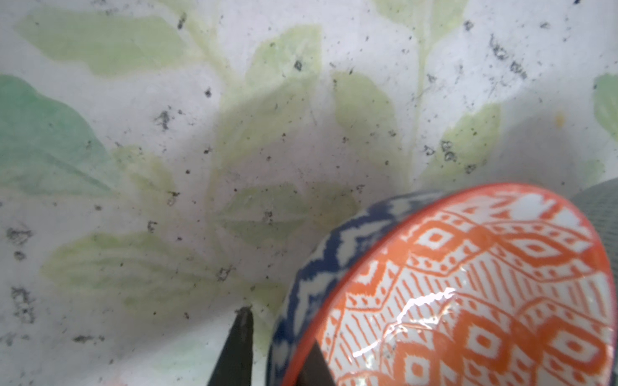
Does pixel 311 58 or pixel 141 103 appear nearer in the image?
pixel 141 103

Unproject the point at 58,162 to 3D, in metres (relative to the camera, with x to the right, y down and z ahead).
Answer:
(-0.078, -0.009, 0.078)

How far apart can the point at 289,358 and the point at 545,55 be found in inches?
7.31

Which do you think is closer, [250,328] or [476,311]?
[250,328]

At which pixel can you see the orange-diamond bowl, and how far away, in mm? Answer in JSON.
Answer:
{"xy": [489, 313], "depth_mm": 136}

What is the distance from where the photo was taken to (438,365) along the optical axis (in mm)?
140

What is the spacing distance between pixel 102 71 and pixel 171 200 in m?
0.045

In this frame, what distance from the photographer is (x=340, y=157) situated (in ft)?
0.394

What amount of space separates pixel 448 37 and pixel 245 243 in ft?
0.403

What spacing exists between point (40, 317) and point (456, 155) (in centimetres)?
17.8

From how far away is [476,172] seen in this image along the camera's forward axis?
15.4cm

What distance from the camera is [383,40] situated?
0.383 feet

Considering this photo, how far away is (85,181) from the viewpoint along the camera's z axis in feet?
0.271

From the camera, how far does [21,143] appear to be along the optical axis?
73mm

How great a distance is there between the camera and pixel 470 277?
13.5 cm

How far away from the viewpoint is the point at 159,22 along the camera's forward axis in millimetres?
81

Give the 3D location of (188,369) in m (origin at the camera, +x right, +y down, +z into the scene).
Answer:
(-0.048, 0.064, 0.112)
